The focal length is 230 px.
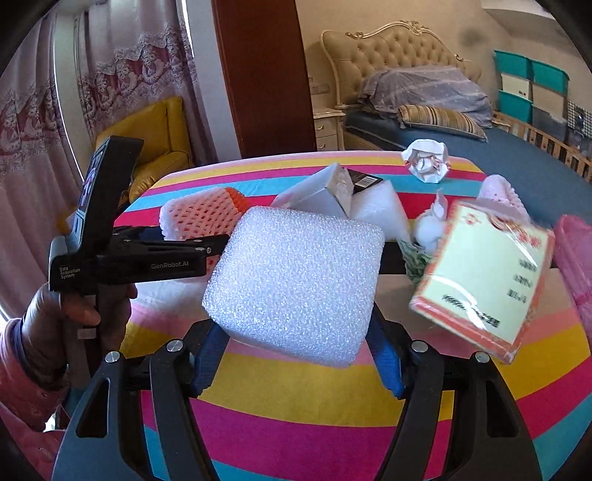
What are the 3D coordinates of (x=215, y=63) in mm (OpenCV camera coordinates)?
(-505, -1124, 1011)

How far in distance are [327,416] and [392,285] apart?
0.12 metres

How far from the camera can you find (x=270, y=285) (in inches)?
3.57

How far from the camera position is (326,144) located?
1.59 m

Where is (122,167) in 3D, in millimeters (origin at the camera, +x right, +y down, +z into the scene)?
(-117, -52, 113)

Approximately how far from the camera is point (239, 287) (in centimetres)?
9.2

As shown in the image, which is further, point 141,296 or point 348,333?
point 141,296

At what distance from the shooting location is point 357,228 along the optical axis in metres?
0.10

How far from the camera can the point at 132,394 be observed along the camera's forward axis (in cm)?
5.2

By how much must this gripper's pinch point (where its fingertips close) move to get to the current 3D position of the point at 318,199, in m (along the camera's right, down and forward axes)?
(0.017, -0.075, 0.060)

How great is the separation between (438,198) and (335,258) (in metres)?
0.17

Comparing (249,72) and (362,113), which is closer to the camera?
(249,72)

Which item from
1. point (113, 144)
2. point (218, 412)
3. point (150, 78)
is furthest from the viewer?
point (150, 78)

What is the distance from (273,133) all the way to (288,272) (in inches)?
29.36

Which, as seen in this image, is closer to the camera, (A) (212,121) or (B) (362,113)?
(A) (212,121)

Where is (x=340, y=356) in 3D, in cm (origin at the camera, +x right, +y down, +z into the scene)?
(1.6, 4.3, 8.0)

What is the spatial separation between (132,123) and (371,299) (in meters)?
1.80

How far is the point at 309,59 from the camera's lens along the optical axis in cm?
141.8

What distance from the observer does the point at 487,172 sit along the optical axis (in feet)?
2.05

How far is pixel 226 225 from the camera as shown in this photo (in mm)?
210

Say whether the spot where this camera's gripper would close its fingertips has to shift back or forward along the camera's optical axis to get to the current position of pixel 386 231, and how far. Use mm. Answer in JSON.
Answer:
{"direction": "forward", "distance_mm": 67}

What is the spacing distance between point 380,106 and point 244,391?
172.6 cm

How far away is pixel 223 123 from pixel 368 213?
1.47 metres

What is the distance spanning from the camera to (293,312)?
85 mm

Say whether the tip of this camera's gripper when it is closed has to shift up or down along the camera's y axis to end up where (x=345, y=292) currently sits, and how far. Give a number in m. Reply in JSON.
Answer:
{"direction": "up", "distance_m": 0.018}

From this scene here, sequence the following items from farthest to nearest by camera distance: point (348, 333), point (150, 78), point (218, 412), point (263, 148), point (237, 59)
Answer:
point (150, 78) > point (263, 148) > point (237, 59) > point (218, 412) > point (348, 333)

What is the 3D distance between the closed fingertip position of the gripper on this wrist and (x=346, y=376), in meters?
0.06
